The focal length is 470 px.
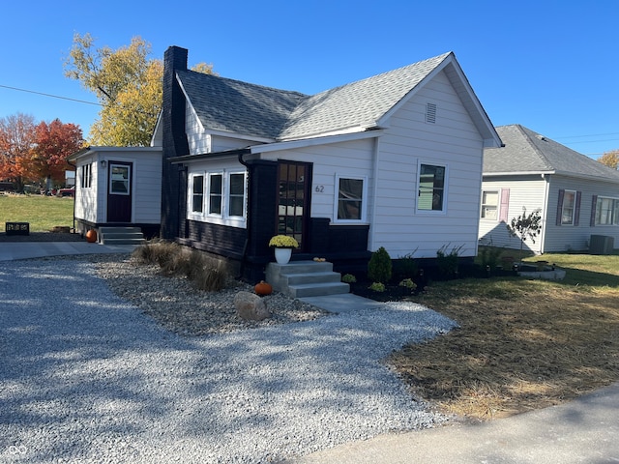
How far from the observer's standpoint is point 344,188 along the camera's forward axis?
10.3m

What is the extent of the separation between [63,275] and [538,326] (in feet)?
29.3

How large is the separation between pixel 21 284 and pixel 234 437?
691 centimetres

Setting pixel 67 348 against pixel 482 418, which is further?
pixel 67 348

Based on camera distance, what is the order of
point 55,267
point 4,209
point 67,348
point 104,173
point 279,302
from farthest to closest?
1. point 4,209
2. point 104,173
3. point 55,267
4. point 279,302
5. point 67,348

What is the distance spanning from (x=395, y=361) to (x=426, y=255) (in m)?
6.77

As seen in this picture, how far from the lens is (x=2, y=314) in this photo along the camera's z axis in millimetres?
6492

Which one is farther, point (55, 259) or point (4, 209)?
point (4, 209)

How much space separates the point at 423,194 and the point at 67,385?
921cm

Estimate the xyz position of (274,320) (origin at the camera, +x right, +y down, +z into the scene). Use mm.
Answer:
(-518, 1297, 6855)

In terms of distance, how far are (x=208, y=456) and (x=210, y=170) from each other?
857 cm

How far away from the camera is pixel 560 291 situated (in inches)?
404

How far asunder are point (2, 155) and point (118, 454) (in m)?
57.0

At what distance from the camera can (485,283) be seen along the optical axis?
10.8 metres

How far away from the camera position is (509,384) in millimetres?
4805

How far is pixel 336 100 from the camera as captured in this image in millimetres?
13625

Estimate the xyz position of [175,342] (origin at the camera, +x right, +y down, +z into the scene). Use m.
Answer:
(-1.61, 1.33, 5.62)

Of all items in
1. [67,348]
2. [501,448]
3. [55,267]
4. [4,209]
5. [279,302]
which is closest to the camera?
[501,448]

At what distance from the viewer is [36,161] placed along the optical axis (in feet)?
149

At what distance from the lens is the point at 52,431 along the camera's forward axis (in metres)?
3.41

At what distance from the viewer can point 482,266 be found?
12133 millimetres

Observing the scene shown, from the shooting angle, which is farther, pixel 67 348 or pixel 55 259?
pixel 55 259

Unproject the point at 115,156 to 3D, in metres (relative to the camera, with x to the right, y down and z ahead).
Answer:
(-6.67, -2.61, 16.08)
